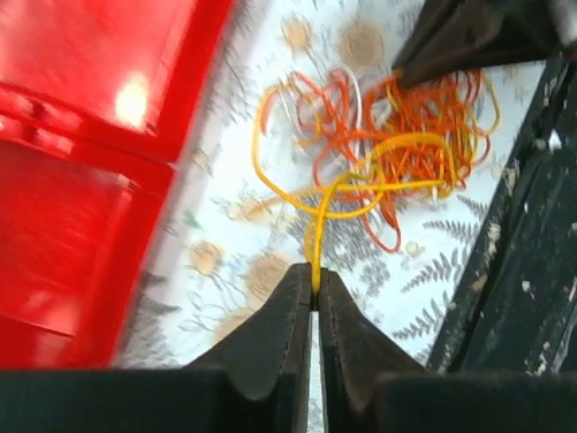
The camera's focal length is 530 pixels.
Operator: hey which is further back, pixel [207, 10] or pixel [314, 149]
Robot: Pixel [314, 149].
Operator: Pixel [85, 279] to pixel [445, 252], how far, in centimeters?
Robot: Approximately 21.5 cm.
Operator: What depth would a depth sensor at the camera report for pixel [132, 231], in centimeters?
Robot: Approximately 26.4 cm.
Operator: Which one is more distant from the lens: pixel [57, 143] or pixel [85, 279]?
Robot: Pixel [85, 279].
